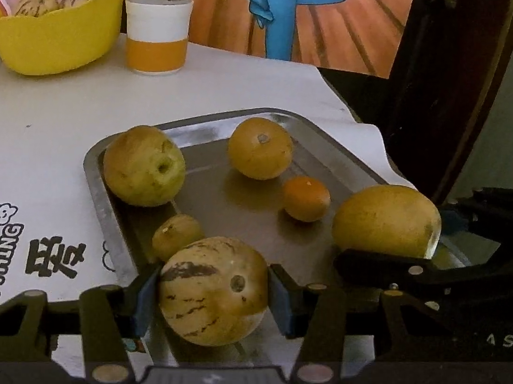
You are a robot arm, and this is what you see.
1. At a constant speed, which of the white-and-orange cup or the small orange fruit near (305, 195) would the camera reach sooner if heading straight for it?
the small orange fruit
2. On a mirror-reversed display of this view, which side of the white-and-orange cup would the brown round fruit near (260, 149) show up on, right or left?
left
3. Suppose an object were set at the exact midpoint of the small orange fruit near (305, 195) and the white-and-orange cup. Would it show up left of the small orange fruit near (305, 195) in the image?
yes
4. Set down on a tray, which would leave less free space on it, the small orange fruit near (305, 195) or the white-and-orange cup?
the white-and-orange cup
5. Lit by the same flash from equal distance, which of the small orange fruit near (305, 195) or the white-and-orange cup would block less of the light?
the small orange fruit
